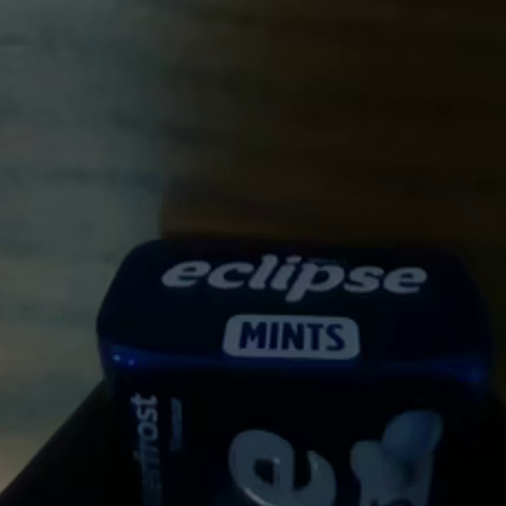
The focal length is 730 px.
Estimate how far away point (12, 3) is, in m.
0.078
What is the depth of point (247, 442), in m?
0.070
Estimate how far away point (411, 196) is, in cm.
8.4
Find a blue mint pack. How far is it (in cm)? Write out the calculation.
Location: (298, 353)
Edges: (112, 390), (487, 390)
Apparent span = 487 - 112 = 375 px
Real span: about 3.5 cm
Distance = focal length * real span / apparent span = 730 * 3.5 / 375 = 6.8 cm
